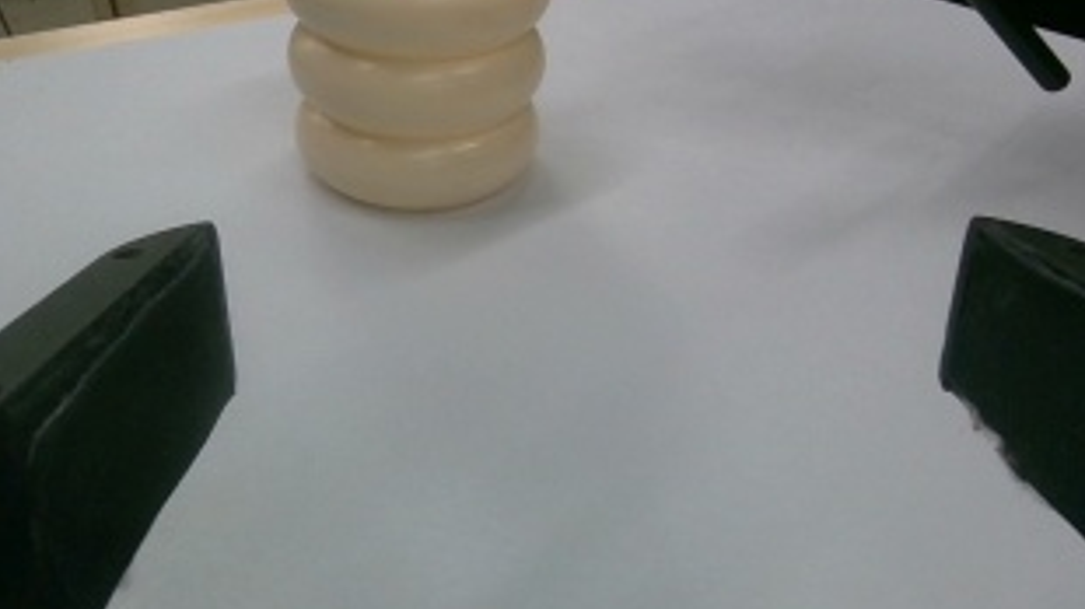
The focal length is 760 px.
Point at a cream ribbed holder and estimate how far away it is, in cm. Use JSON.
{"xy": [414, 40], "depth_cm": 26.0}
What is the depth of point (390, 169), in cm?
28.9
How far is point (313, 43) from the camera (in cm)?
27.9
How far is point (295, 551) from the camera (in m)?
0.18
